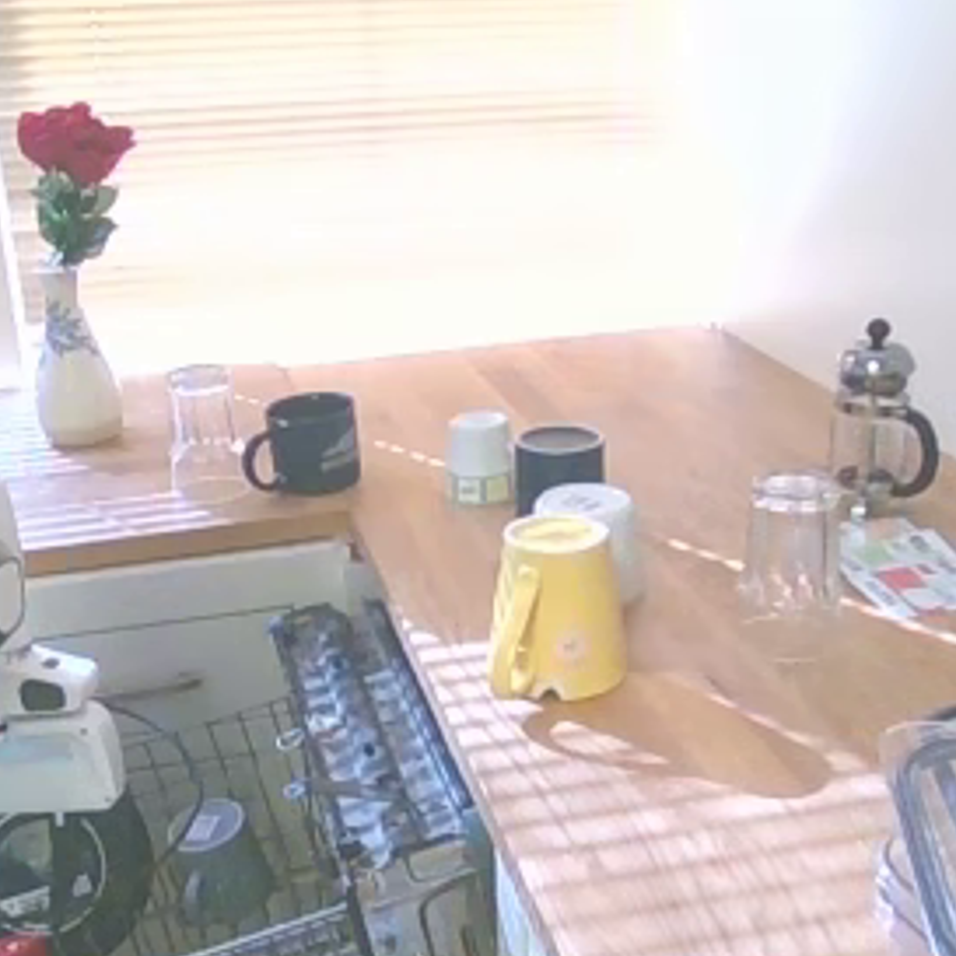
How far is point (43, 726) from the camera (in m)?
0.992
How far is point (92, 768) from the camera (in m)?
1.005
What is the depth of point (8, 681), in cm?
97.7
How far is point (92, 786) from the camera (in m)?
1.008
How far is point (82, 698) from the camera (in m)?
0.991
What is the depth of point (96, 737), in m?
0.997
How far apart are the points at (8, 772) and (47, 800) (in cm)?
3.5
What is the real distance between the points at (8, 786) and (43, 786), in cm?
2.6
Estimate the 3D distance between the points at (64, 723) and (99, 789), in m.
0.058
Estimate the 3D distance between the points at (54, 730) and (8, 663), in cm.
5.9
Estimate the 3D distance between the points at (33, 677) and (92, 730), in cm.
5.7
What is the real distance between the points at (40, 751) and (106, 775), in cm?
5.2
